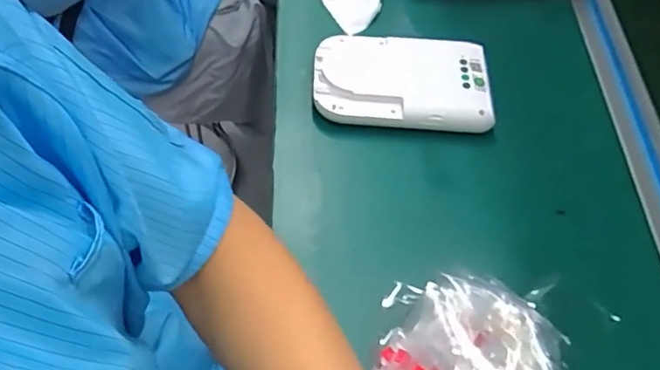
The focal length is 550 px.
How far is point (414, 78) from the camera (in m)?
0.470
